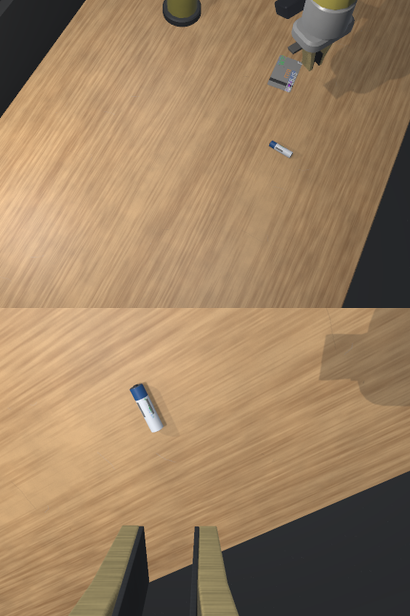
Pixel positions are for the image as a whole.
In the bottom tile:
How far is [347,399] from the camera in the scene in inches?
12.47

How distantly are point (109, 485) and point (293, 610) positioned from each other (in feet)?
5.115

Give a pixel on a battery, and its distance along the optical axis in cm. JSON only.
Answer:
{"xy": [146, 408], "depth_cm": 30.6}

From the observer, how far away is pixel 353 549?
1.393 metres

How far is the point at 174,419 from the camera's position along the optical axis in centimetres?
32.7

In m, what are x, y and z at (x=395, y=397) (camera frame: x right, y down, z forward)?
(0.205, -0.070, 0.316)

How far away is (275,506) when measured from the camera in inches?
15.11

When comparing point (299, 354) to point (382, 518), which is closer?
point (299, 354)

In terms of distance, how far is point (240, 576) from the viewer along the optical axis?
147.0cm

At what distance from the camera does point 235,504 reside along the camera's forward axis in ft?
1.252

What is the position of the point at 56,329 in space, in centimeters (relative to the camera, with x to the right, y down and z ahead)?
(-14.0, -12.5, 28.3)

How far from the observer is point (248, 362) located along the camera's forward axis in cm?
29.8

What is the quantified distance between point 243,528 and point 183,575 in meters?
1.166

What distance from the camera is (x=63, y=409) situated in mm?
321

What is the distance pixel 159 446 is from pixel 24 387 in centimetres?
14.9

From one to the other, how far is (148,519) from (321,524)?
3.657 ft

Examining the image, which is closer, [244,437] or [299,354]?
[299,354]
